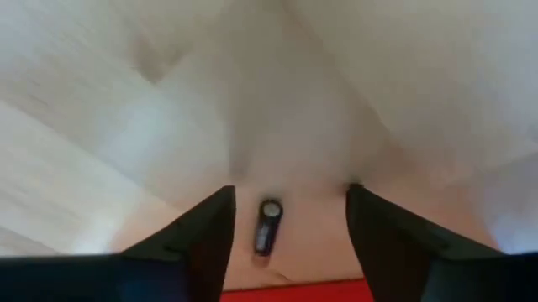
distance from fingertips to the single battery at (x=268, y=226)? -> Approx. 0.021 m.
